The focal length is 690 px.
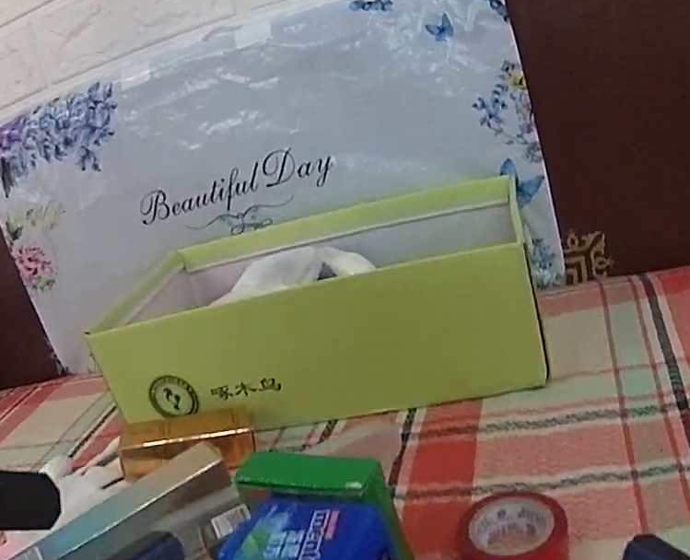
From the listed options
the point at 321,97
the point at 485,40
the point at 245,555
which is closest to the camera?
the point at 245,555

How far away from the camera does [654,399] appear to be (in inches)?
13.28

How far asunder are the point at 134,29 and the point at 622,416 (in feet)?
1.583

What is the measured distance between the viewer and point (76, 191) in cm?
57.6

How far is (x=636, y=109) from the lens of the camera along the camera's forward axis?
458mm

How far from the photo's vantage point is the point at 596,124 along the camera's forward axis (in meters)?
0.469

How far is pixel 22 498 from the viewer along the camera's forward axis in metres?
0.182

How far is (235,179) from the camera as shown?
0.544 meters

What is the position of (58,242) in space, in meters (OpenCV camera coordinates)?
(-0.265, -0.040, 0.598)

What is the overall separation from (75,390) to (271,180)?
0.873ft

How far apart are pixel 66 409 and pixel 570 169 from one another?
456 mm

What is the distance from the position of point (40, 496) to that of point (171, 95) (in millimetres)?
406

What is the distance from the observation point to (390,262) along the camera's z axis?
0.527 m

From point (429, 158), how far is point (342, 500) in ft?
1.045

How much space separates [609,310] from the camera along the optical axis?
43.6 centimetres

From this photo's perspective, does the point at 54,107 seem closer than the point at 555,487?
No

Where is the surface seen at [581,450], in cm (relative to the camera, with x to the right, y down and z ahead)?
(11.8, 8.3, 31.9)

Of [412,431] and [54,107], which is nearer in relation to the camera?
[412,431]

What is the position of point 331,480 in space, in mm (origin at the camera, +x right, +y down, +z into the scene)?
(-6, 75, 252)

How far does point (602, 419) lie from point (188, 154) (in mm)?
378

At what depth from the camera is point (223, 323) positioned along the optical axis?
39.6 centimetres

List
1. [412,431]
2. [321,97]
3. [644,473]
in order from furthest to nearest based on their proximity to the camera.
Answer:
[321,97] → [412,431] → [644,473]
